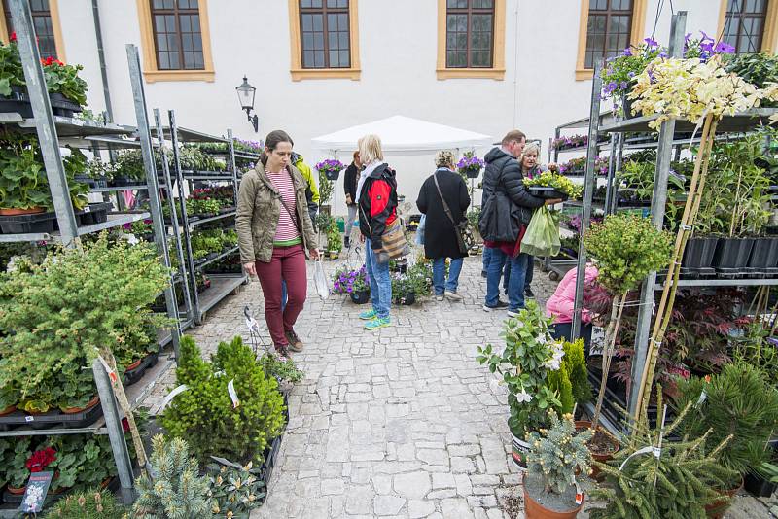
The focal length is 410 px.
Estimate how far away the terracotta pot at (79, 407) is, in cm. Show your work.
Endpoints: (63, 413), (99, 400)
Real size ~ 20.0 cm
Size in the image = sqrt((99 - 63)**2 + (413 - 400)**2) = 38 px
Distance from the camera = focal length * real size / size in the image = 410 * 20.0 / 38 = 215.8 cm
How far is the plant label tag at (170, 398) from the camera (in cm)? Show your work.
Endpoints: (159, 409), (186, 385)
Real size ~ 18.4 cm
Size in the image = sqrt((186 - 159)**2 + (409 - 385)**2) = 36 px
Distance from the camera = focal length * real size / size in the image = 410 * 18.4 / 36 = 209.6 cm
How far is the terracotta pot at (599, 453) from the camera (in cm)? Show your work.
Endpoints: (582, 419), (600, 479)
Real size ~ 35.6 cm
Size in the image = sqrt((600 - 582)**2 + (479 - 419)**2) = 63 px
Distance from the camera = focal length * real size / size in the image = 410 * 35.6 / 63 = 231.7 cm
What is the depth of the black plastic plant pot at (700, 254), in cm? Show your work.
Endpoints: (682, 266), (718, 238)
Real size ~ 25.1 cm
Size in the image = sqrt((718 - 682)**2 + (266 - 238)**2) = 46 px
Distance from the camera = focal length * real size / size in the image = 410 * 25.1 / 46 = 223.7 cm
